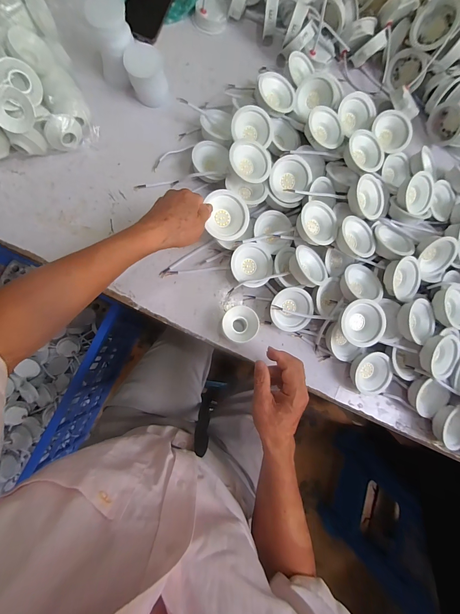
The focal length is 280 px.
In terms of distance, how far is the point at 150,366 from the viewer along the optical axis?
0.58m

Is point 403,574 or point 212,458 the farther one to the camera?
point 403,574

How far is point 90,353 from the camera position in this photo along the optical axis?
752mm

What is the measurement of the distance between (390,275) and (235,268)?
0.24m

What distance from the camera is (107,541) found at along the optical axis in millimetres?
214

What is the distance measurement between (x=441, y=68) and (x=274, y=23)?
316 mm

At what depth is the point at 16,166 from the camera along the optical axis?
472 millimetres

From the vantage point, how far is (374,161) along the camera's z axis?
1.560ft

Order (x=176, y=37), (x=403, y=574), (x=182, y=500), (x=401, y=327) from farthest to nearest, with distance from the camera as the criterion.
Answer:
(x=403, y=574) > (x=176, y=37) > (x=401, y=327) > (x=182, y=500)

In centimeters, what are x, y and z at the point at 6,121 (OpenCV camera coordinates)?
(-33.6, -27.9, 41.8)

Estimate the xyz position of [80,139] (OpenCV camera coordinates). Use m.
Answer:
(-0.257, -0.288, 0.478)

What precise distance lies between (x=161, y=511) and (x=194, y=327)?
25.4 cm

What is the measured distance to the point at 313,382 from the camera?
468mm

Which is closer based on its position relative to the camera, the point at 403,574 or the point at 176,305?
the point at 176,305

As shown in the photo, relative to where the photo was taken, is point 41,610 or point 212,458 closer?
point 41,610

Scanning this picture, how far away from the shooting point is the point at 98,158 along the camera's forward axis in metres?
0.49

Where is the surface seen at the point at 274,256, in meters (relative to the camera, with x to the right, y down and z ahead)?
(0.072, -0.082, 0.456)

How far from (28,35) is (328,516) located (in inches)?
60.56

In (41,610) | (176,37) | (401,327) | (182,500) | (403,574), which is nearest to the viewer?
(41,610)

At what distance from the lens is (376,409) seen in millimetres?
467

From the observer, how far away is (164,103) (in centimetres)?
51.6

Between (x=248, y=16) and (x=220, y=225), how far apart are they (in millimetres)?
478

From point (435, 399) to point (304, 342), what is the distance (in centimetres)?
23.7
